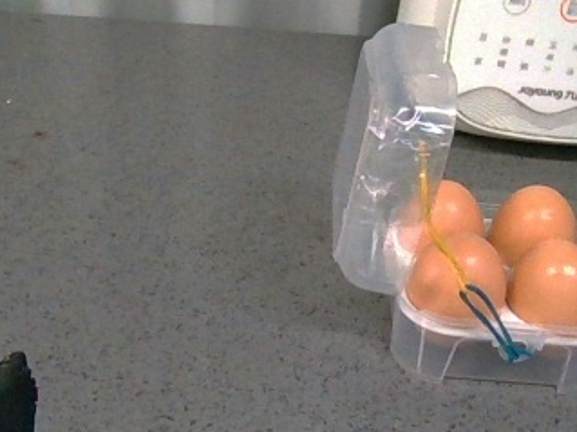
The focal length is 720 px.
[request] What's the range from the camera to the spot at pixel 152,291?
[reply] About 14.6 in
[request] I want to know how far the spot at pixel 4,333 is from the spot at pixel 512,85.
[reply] About 14.3 in
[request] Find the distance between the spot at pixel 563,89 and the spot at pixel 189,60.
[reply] About 13.4 in
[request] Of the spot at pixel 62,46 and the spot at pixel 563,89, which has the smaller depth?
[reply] The spot at pixel 563,89
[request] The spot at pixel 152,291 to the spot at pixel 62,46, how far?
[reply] About 16.1 in
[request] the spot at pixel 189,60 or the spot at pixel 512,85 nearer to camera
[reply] The spot at pixel 512,85
